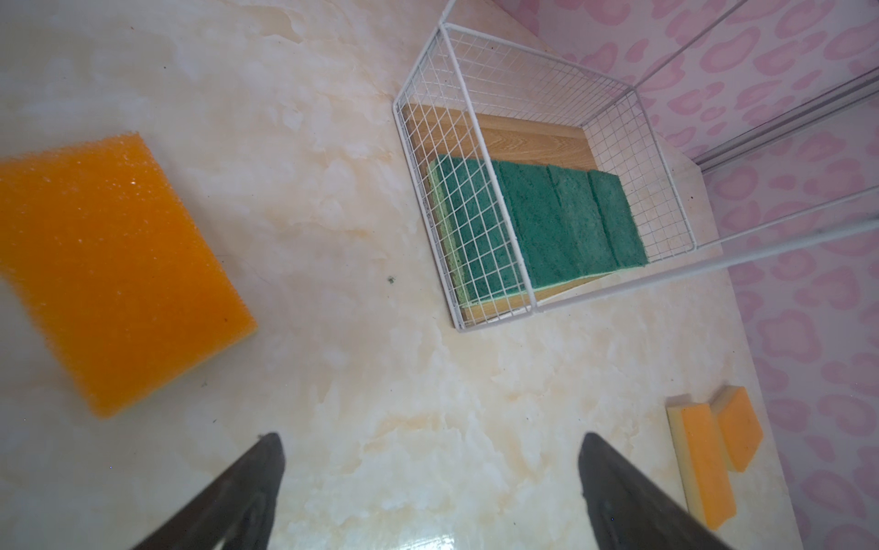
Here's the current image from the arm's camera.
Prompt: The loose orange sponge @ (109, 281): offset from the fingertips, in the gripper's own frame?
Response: 14.7 centimetres to the left; 2.1 centimetres up; 6.7 centimetres forward

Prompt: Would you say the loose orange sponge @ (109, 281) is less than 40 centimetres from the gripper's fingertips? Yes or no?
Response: yes

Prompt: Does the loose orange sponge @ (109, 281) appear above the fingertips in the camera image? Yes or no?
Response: yes

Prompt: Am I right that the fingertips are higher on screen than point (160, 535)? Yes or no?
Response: yes

